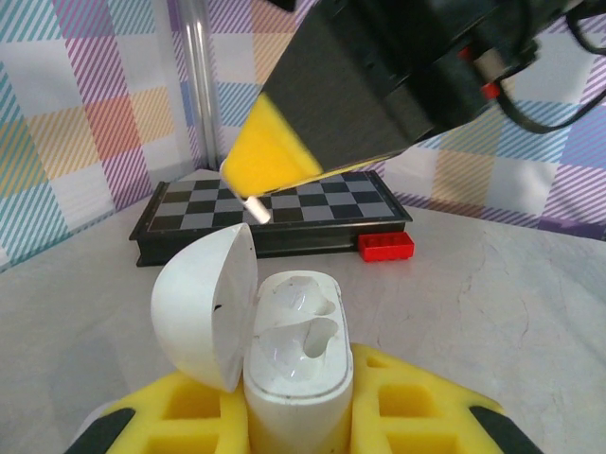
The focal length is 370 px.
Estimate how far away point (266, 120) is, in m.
0.127
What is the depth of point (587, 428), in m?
0.278
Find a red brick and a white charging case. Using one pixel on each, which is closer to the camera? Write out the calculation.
Red brick: pixel (385, 246), depth ~ 46.2 cm
White charging case: pixel (298, 379), depth ~ 6.3 cm
Depths: 6.3 < 46.2
Closer: white charging case
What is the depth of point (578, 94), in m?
0.512
